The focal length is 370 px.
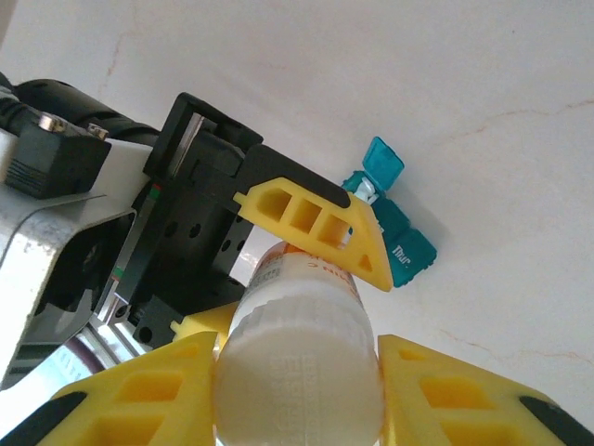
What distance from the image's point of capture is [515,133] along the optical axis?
9.75 inches

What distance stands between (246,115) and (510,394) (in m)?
0.308

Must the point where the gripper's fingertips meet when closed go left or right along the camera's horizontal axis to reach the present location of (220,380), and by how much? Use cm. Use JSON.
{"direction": "left", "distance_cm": 1.7}

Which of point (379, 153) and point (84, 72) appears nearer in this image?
point (379, 153)

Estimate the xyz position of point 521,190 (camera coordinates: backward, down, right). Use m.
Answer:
(-0.248, -0.023, 0.155)

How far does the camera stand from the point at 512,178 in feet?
0.818

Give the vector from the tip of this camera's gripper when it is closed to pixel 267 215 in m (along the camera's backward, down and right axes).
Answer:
(-0.034, -0.036, -0.011)

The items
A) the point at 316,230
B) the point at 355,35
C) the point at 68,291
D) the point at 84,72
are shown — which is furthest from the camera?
the point at 84,72

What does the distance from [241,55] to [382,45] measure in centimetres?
12.8

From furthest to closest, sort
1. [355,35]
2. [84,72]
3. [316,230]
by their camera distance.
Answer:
[84,72]
[355,35]
[316,230]

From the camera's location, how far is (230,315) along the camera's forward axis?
5.73 inches

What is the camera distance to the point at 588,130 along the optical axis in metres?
0.231

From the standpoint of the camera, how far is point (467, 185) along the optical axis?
26.1 cm

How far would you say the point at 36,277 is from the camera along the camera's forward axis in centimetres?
7.3

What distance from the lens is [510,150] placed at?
0.249m

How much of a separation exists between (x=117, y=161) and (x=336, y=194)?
7.4 cm

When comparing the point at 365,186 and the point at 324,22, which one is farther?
the point at 324,22

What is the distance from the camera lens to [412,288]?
279 mm

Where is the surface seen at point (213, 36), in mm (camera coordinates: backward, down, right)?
(-342, -175, -76)

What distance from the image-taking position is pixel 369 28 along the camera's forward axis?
284 millimetres

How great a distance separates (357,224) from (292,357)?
0.060 metres

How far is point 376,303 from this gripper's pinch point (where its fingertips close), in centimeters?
20.9

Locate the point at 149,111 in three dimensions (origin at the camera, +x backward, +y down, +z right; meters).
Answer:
(-0.377, -0.116, -0.151)

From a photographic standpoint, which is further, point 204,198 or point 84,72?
point 84,72

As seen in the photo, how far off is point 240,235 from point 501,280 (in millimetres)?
190

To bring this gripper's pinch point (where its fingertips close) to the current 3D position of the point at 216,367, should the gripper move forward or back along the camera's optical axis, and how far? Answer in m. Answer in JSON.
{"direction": "back", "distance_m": 0.017}

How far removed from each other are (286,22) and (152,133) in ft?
0.662
